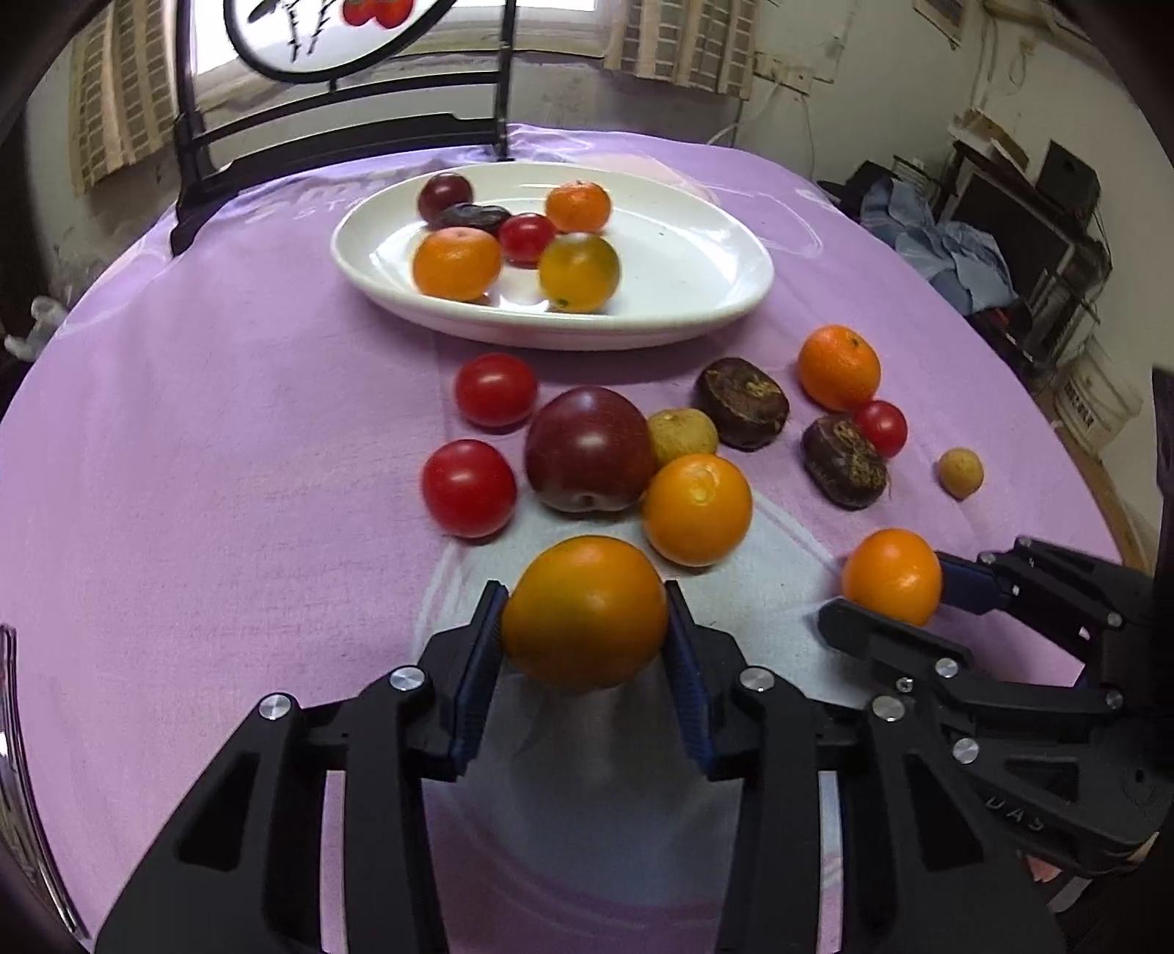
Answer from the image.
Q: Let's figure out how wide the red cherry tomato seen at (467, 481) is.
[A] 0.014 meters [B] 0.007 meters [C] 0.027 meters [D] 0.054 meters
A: [C]
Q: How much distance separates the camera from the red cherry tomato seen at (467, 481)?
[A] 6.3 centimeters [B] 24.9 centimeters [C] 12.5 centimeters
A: [C]
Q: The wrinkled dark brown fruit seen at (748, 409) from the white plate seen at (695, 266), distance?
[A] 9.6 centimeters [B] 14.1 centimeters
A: [B]
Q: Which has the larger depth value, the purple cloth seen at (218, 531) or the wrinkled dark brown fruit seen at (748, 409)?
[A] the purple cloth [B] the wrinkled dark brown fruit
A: [B]
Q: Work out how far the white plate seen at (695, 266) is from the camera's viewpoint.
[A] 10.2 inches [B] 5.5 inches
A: [A]
